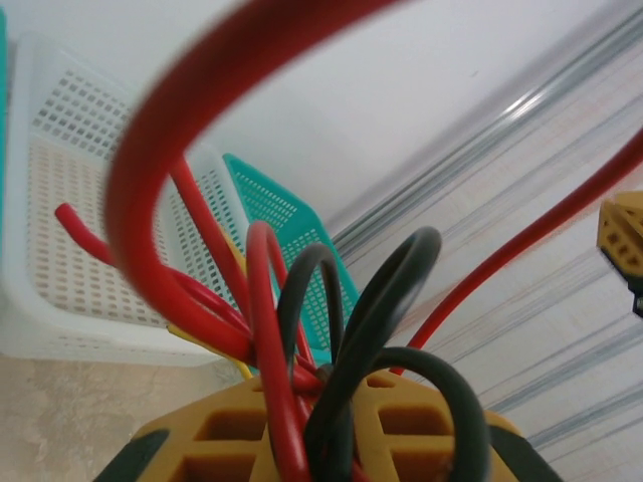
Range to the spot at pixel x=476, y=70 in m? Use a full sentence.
From the lens, the spot at pixel x=476, y=70 is about 0.799 meters away.
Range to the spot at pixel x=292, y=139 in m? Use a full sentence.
From the lens, the spot at pixel x=292, y=139 is about 0.736 meters away.
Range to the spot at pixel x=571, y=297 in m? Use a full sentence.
From the lens, the spot at pixel x=571, y=297 is about 0.714 meters away.
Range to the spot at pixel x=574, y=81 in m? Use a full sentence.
From the lens, the spot at pixel x=574, y=81 is about 0.809 meters away.
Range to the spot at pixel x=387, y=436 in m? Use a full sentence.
From the lens, the spot at pixel x=387, y=436 is about 0.061 meters away.
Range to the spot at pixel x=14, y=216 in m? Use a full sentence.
From the lens, the spot at pixel x=14, y=216 is about 0.242 meters away.
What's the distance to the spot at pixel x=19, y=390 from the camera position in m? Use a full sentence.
The camera is separated from the spot at pixel x=19, y=390 by 0.282 meters.
